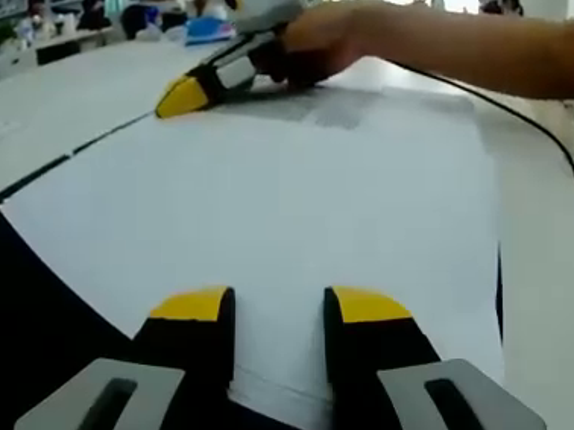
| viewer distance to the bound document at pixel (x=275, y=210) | 17 centimeters |
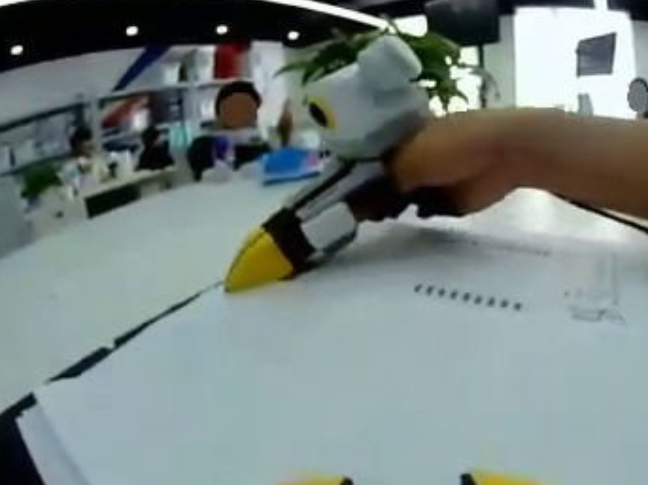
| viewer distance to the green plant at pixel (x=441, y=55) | 65 centimeters |
